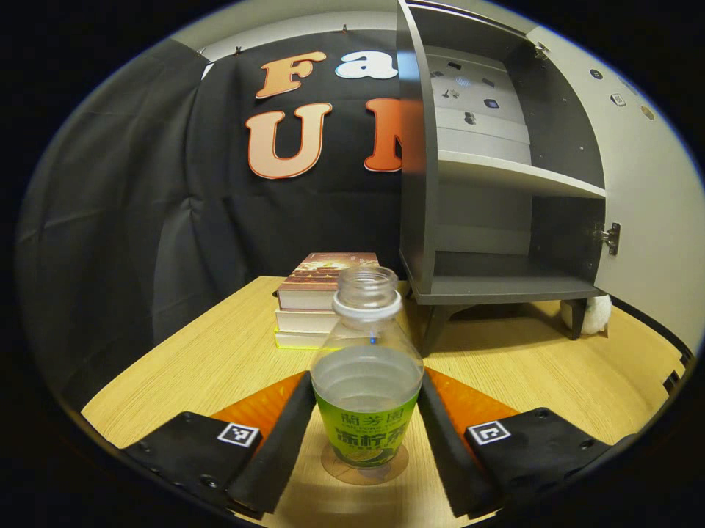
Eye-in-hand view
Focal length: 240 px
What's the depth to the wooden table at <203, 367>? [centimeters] 29.2 cm
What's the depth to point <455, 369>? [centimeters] 30.1 cm
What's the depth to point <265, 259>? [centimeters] 80.7 cm
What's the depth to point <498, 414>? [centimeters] 6.9 cm
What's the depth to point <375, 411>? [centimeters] 9.7 cm
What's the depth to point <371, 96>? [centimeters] 58.4 cm
